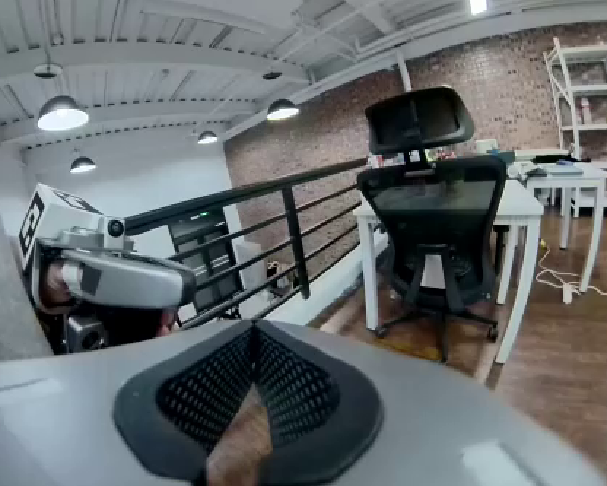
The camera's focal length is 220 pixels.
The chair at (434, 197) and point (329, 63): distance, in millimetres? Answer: Just about 4340mm.
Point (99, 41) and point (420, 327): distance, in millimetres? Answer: Just about 3852mm.
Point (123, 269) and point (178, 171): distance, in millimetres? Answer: Just about 6241mm.
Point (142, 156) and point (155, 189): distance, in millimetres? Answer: Just about 908mm.
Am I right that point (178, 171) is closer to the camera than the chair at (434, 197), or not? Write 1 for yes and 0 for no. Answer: 0
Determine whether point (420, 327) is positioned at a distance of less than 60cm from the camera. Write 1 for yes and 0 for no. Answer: 0
